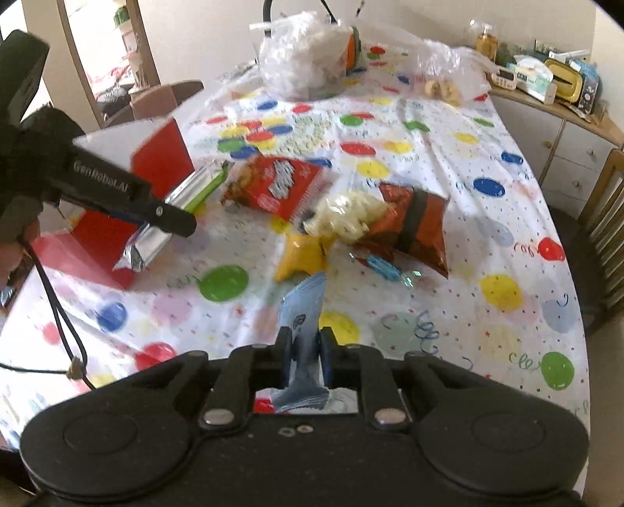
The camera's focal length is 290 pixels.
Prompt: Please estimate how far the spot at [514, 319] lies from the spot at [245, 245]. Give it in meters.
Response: 0.289

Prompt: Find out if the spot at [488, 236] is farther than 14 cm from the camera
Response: Yes

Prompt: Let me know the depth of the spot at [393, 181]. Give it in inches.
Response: 13.9

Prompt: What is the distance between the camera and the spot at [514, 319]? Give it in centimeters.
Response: 22.3

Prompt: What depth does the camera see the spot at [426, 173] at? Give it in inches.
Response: 14.1

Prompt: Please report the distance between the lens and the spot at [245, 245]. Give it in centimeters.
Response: 31.0

